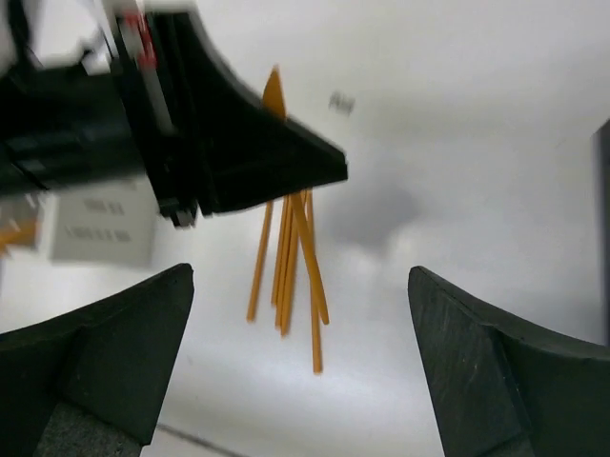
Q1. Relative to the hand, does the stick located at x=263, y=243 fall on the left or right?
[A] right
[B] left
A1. B

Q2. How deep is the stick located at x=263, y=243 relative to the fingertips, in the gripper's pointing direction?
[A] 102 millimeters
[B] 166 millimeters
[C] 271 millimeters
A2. B

